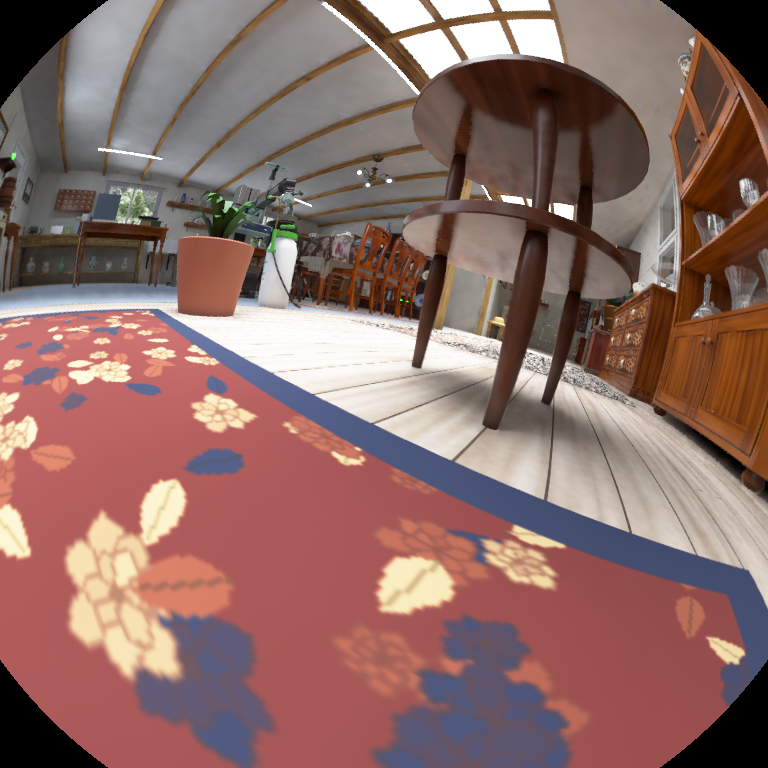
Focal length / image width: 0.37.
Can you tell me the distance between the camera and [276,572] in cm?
10.1

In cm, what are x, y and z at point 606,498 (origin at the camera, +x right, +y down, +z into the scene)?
(22.3, 11.5, 20.8)

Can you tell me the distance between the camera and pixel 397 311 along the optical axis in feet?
12.563

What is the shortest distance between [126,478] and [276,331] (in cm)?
68.5

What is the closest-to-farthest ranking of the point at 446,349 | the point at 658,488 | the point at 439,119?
the point at 658,488 < the point at 439,119 < the point at 446,349

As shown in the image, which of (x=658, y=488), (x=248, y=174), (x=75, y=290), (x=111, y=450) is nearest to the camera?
(x=111, y=450)

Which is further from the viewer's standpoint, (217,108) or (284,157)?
(284,157)

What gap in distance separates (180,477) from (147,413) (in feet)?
0.332

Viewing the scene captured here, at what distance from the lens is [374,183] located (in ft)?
13.704

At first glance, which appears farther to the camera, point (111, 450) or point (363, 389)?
point (363, 389)

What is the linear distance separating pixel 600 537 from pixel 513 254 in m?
0.426

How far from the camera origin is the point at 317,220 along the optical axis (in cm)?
678.0

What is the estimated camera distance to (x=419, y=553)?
13.1 centimetres

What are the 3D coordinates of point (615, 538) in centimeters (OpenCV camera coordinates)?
(17.9, 11.9, 14.5)

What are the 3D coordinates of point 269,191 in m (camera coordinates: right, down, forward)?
(-0.841, -1.414, 1.644)

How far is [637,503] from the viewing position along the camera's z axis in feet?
0.652

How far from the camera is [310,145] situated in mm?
3031

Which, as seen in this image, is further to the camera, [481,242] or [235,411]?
[481,242]

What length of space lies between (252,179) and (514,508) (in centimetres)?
622.1

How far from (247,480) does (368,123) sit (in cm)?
400.0

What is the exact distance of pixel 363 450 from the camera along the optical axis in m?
0.229

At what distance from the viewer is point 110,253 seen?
3.208m

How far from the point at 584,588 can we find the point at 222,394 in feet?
1.133
